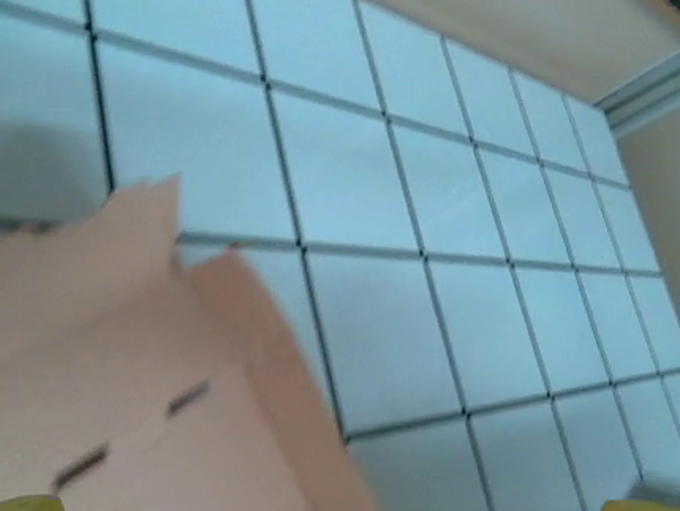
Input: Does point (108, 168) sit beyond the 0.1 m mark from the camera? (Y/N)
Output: Y.
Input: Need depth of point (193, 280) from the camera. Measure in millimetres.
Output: Roughly 272 mm from the viewpoint.
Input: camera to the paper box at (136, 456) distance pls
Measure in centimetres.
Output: 22.7 cm, roughly.
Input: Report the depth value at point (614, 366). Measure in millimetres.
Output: Looks like 517 mm.
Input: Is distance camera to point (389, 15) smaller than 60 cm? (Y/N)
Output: Y.
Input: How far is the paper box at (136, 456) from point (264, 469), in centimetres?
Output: Close to 5.8 cm.
